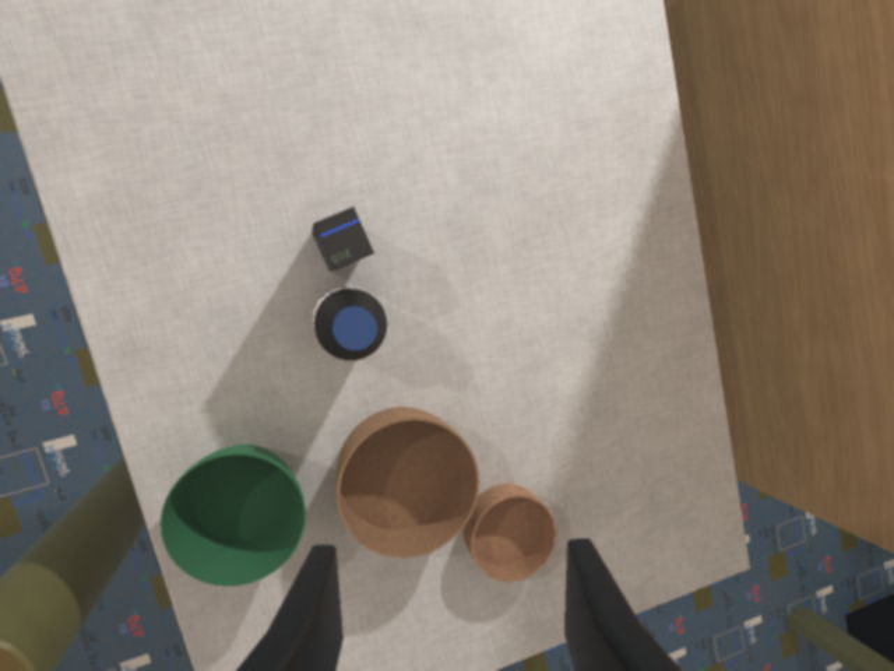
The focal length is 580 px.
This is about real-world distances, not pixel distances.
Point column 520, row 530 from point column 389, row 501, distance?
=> approx. 14 centimetres
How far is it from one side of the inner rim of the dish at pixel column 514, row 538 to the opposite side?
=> approx. 8 centimetres
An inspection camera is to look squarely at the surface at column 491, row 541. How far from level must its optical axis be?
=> approx. 90 degrees
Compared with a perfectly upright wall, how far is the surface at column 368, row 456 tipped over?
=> approx. 90 degrees
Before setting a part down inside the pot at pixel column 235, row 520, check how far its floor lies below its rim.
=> approx. 6 centimetres
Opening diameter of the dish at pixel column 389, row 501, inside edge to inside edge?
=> approx. 12 centimetres
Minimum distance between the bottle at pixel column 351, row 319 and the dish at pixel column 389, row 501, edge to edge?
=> approx. 6 centimetres
